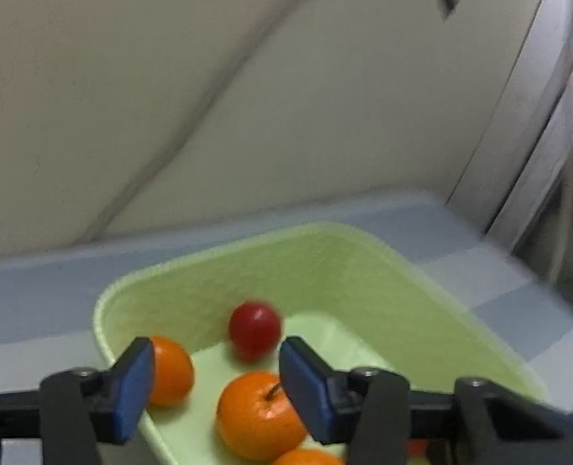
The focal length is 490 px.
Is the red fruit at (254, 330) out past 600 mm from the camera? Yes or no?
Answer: no
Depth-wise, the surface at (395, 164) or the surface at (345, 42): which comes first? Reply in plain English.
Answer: I'd say the surface at (345, 42).
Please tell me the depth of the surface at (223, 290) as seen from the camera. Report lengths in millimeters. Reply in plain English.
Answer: 245 mm.
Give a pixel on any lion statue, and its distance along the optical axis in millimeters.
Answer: I can't see the lion statue here.
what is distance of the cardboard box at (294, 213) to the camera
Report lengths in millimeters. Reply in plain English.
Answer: I don't see a cardboard box.
